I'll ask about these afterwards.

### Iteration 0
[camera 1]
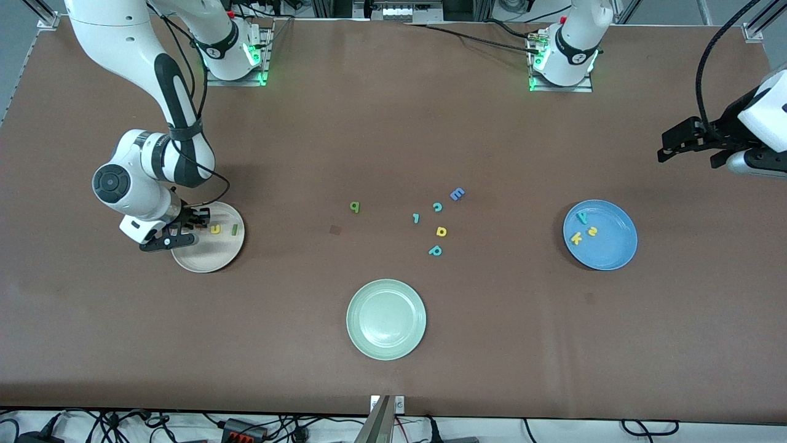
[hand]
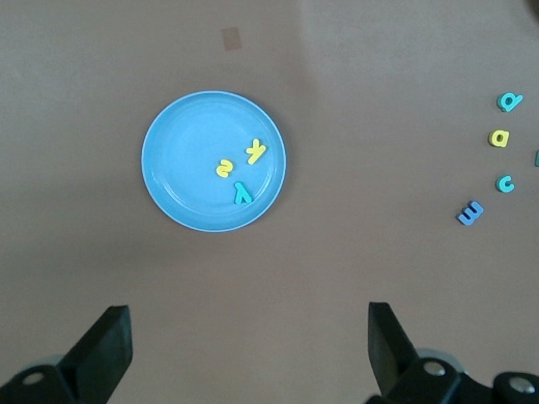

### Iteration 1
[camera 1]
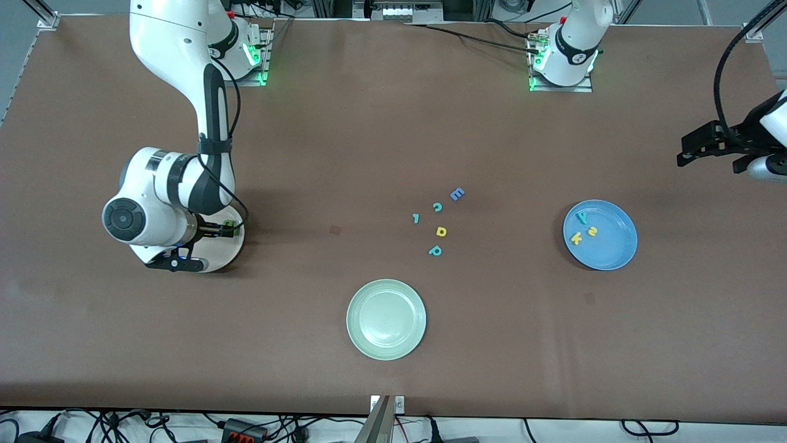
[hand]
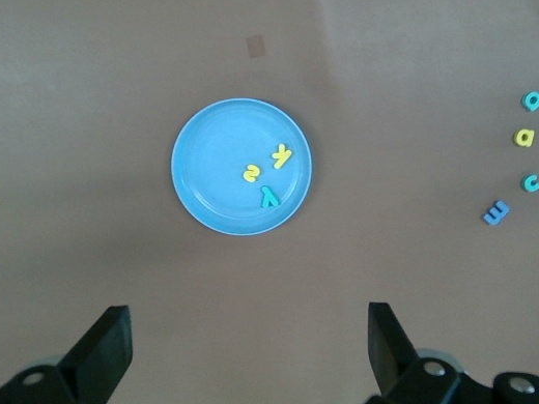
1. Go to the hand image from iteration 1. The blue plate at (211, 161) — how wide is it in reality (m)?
0.200 metres
